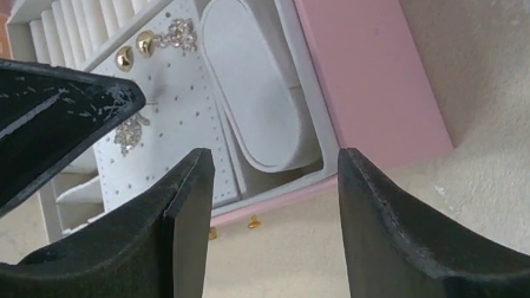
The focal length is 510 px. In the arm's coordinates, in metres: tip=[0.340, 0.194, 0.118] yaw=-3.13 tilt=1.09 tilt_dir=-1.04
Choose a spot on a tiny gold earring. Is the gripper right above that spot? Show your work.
Tiny gold earring: pixel (125, 58)
Spot straight below the gripper: (396, 142)
Error right in the image ≈ -0.130 m
Error up in the image ≈ 0.037 m
Image right, in the arm's axes = (cos(yaw), sin(yaw)) = (cos(-3.13), sin(-3.13)) = (-1.000, -0.012)
Image up, in the arm's axes = (-sin(yaw), cos(yaw)) = (0.012, -1.000)
Move = error right · image right + error up · image up = -0.130 · (-1.000, -0.012) + 0.037 · (0.012, -1.000) = (0.130, -0.035) m
Target = tip + move = (0.340, 0.194) + (0.130, -0.035) = (0.470, 0.159) m
Distance to move = √(0.130² + (-0.035)²) = 0.135 m
Lined up (within 0.02 m)? 0.135 ≥ 0.02, so no
